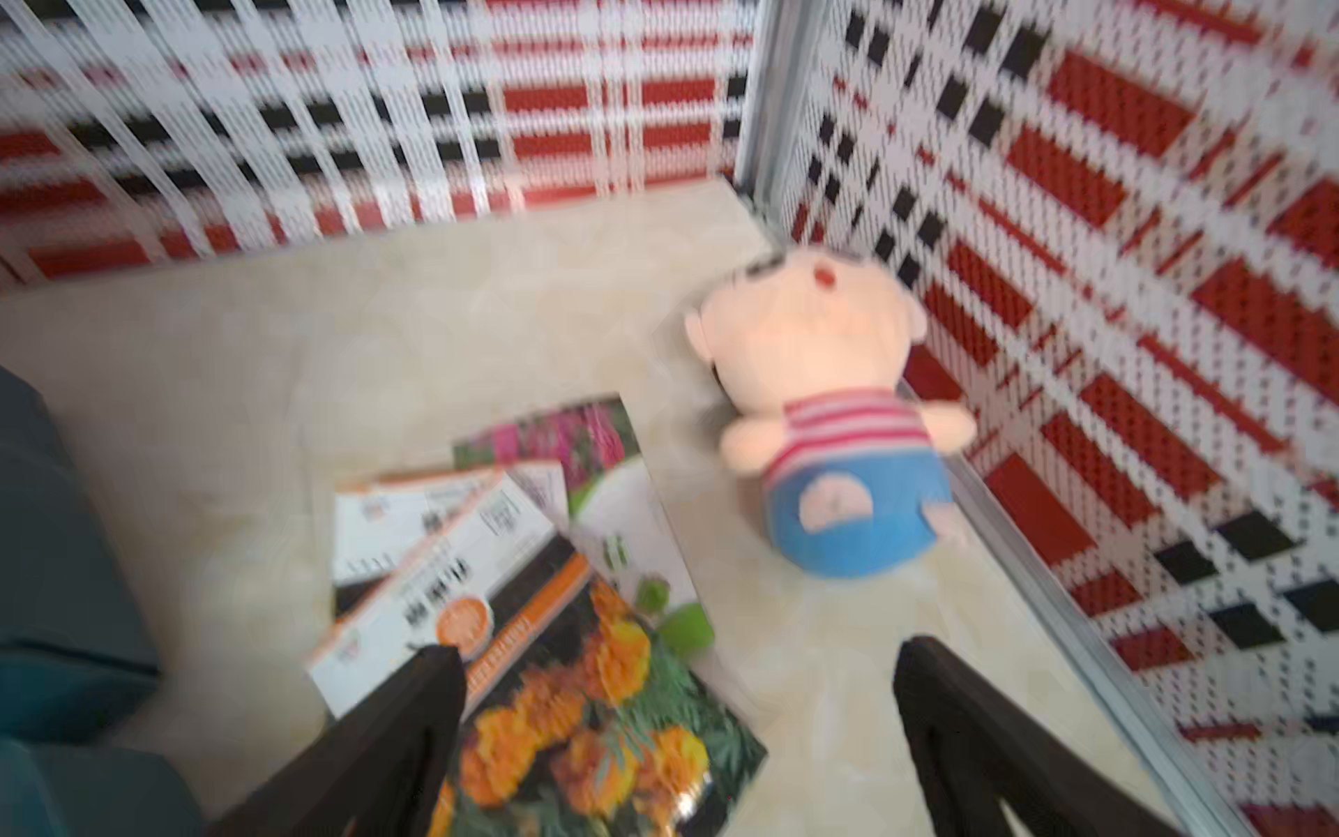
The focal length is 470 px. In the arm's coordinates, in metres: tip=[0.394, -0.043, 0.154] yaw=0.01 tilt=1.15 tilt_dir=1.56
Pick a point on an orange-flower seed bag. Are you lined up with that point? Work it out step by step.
Orange-flower seed bag: pixel (580, 697)
Where the gripper would land if it went straight down: (659, 756)
Error right in the picture ≈ -0.036 m
Error up in the picture ≈ 0.019 m
Picture right, in the arm's axes = (cos(yaw), sin(yaw)) = (cos(0.01), sin(0.01)) = (1.000, 0.010)
Picture up, in the arm's axes = (-sin(yaw), cos(yaw)) = (-0.010, 1.000)
Move = error right × picture right + error up × picture up = -0.036 × (1.000, 0.010) + 0.019 × (-0.010, 1.000) = (-0.036, 0.019) m
New position = tip + move = (0.394, -0.043) + (-0.036, 0.019) = (0.358, -0.024) m
Length of the move = √((-0.036)² + 0.019²) = 0.041 m
Lined up (within 0.02 m)? 0.041 ≥ 0.02, so no
